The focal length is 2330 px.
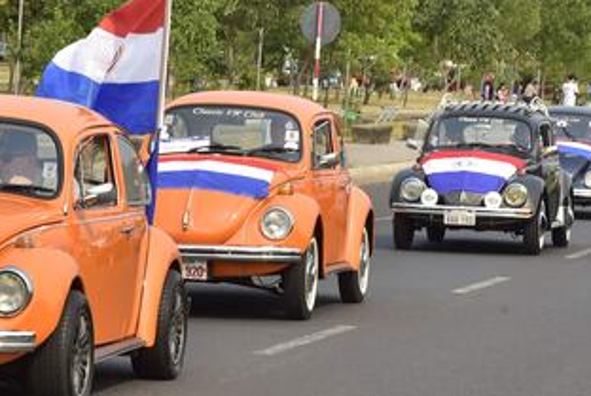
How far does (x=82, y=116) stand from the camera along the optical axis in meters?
12.3

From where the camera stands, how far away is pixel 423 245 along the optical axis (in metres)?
25.6

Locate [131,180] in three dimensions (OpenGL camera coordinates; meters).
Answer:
(-0.88, 0.09, -12.57)

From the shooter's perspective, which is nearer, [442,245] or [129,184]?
[129,184]

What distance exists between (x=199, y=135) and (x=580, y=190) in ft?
53.0

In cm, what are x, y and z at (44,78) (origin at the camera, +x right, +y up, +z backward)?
(-156, 74, -1449)

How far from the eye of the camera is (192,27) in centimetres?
4263

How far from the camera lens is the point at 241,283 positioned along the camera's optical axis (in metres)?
16.6

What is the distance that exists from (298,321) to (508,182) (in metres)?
7.89

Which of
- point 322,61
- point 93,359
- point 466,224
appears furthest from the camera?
point 322,61

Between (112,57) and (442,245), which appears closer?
(112,57)

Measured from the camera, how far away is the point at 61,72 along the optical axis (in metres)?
14.5

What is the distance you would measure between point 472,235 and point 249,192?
11.5 m

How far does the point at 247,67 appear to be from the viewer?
63.3 m

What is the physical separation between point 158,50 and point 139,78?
0.22m

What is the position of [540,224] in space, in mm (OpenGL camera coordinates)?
(2587, -280, -24541)

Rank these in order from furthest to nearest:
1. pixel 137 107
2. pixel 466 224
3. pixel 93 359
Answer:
pixel 466 224 > pixel 137 107 > pixel 93 359

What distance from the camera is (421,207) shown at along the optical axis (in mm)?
24061

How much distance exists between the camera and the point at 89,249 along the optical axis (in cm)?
1148

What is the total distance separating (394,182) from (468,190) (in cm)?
97

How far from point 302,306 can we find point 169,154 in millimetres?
1589

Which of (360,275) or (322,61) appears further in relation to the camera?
(322,61)

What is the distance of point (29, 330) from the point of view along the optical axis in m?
10.5
